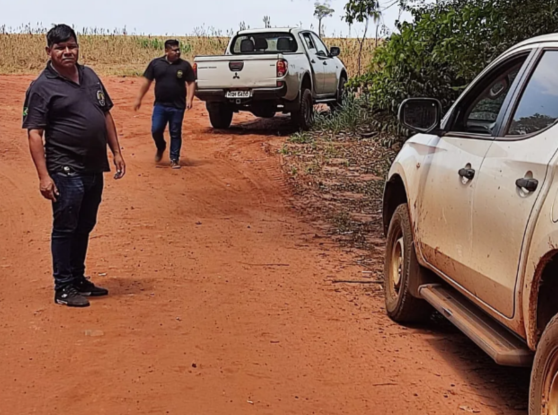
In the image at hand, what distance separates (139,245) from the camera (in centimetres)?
806

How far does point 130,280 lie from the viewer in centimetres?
685

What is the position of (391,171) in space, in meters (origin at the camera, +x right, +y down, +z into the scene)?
(0.82, -0.26, 6.13)

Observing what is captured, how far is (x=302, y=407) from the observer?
4.34 m

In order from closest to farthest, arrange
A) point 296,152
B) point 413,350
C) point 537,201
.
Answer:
point 537,201, point 413,350, point 296,152

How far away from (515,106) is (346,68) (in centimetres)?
2031

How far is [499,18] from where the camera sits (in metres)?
7.84

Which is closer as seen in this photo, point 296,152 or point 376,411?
point 376,411

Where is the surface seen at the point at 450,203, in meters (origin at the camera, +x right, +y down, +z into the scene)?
(0.96, -0.02, 4.72)

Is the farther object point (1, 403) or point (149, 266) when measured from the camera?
point (149, 266)

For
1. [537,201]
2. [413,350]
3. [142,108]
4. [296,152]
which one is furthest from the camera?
[142,108]

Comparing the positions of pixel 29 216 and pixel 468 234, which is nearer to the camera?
pixel 468 234

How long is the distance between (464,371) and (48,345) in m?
2.55

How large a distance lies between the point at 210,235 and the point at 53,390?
13.5 feet

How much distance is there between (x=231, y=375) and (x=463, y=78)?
650cm

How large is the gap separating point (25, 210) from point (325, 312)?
481 cm

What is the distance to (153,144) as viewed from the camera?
14828 millimetres

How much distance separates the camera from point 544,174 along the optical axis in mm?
3632

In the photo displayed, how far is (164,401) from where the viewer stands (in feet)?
14.3

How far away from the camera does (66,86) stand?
5902mm

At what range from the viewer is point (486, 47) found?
26.9 feet

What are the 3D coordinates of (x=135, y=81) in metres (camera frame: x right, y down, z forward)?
(-4.05, -3.56, 23.78)

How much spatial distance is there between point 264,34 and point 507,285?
45.3ft
